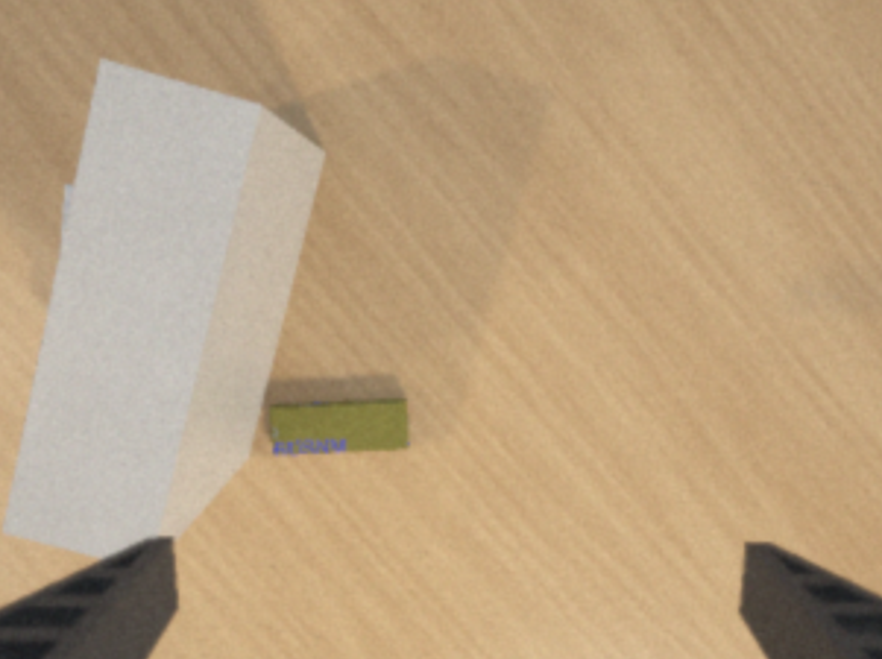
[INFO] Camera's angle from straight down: 7 degrees
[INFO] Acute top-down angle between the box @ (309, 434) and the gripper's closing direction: 3 degrees
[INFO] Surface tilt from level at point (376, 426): 0 degrees
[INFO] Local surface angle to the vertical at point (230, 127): 90 degrees
